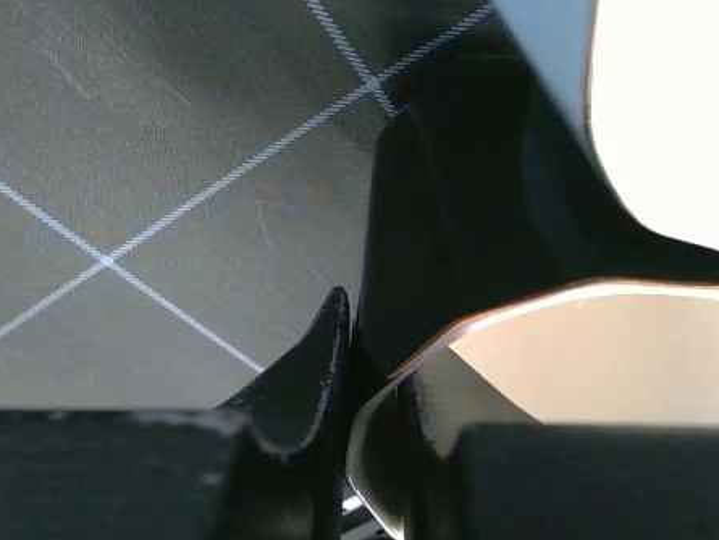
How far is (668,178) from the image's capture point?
72 millimetres

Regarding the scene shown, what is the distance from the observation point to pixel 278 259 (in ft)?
0.725

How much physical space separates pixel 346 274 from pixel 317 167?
0.048 metres

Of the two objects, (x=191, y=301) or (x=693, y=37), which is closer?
(x=693, y=37)

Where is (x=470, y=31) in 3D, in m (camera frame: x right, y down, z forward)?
(0.032, -0.067, 0.174)

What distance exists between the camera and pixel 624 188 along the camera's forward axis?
73 millimetres

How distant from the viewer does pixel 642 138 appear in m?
0.068

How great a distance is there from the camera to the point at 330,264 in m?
0.226

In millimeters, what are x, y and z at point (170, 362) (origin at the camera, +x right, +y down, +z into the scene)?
(-72, 35, 248)

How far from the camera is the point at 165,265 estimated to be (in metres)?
0.214

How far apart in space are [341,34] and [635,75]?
0.395 feet

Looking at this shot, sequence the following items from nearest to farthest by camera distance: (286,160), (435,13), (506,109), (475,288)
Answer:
(475,288), (506,109), (435,13), (286,160)

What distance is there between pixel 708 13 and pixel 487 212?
6.7cm

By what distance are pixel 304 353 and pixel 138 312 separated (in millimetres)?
138

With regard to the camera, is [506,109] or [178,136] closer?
[506,109]

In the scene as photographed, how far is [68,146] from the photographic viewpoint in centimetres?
17.9

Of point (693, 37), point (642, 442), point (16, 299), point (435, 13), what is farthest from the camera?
point (16, 299)

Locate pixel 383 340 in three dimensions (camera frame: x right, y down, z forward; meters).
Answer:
(0.005, 0.013, 0.119)

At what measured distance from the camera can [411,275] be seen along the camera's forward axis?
5.03 inches

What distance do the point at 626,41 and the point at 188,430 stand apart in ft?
0.174

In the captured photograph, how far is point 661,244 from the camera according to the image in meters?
0.096

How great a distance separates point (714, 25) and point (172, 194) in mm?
165

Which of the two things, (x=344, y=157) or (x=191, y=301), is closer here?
(x=344, y=157)
